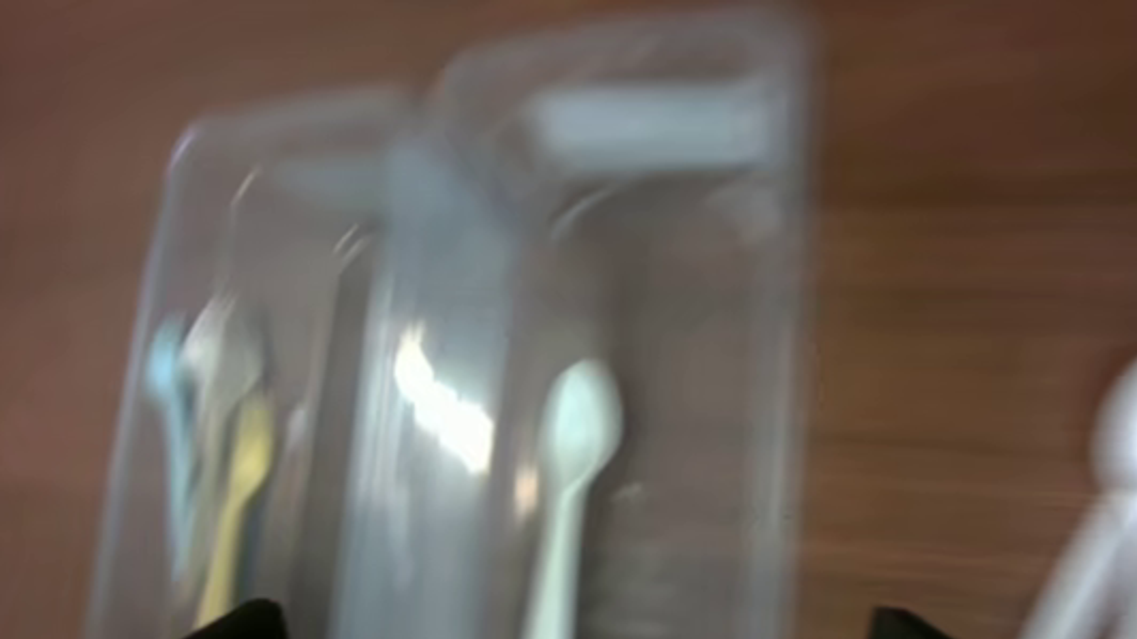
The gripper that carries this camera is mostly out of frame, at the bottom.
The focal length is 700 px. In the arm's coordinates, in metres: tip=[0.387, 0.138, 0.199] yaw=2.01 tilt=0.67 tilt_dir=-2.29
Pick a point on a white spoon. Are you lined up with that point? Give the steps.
White spoon: at (584, 419)
Where the gripper would land if lowered straight down: (727, 550)
Error right in the image ≈ -0.063 m
Error up in the image ≈ 0.058 m
Image right, in the arm's axes = (cos(yaw), sin(yaw)) = (cos(2.01), sin(2.01)) = (-0.425, 0.905)
Image up, in the arm's axes = (-sin(yaw), cos(yaw)) = (-0.905, -0.425)
Move = error right · image right + error up · image up = -0.063 · (-0.425, 0.905) + 0.058 · (-0.905, -0.425) = (-0.026, -0.082) m
Goal = tip + move = (0.387, 0.138) + (-0.026, -0.082) = (0.361, 0.056) m
Length of the move = √((-0.026)² + (-0.082)²) = 0.086 m
Lined up (within 0.02 m)? 0.086 ≥ 0.02, so no
